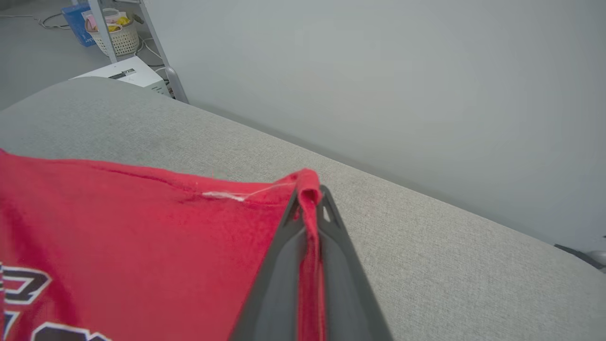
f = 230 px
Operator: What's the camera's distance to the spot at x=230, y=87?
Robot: About 64.5 centimeters from the camera.
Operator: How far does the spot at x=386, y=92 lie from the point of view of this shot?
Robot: Roughly 41.7 centimeters.
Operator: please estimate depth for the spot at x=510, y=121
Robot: 34.3 centimeters.
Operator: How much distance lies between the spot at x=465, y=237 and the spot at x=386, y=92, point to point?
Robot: About 26.3 centimeters apart.
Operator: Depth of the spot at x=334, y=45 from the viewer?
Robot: Roughly 40.8 centimeters from the viewpoint.
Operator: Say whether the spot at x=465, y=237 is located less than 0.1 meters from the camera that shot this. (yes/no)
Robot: No
